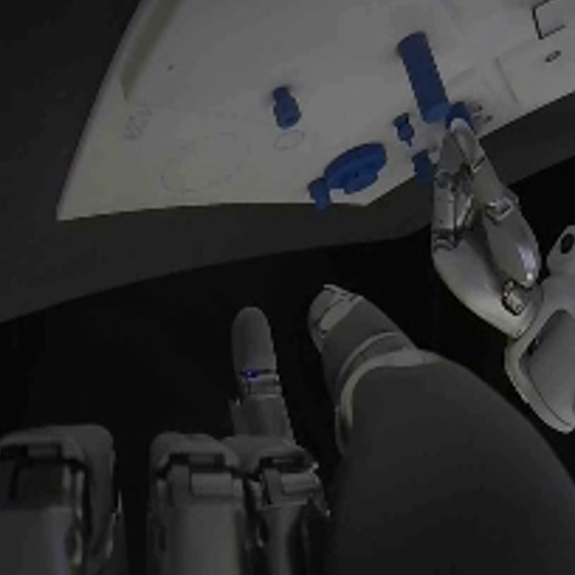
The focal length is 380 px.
Q1. Say how far the point at (232, 136) is from the point at (108, 63). (in cm)
A1. Measured in 3D, the distance from the point at (232, 136) to the point at (108, 63) is 10 centimeters.

Q2. Measure the straight-line distance from the point at (514, 77) to the point at (145, 139). (in cm)
A2. As the crow flies, the point at (514, 77) to the point at (145, 139) is 28 centimeters.

Q3. Looking at this photo, what's the depth of the point at (570, 178)? (in cm)
A3. The distance from the camera to the point at (570, 178) is 105 centimeters.

Q4. Where along the depth axis is the point at (108, 63), counting from the camera? (in cm)
A4. The photo places the point at (108, 63) at a depth of 16 centimeters.

Q5. checking depth order, the point at (145, 139) or the point at (331, 1) nearer the camera?
A5. In the comparison between the point at (145, 139) and the point at (331, 1), the closer to the camera is the point at (331, 1).

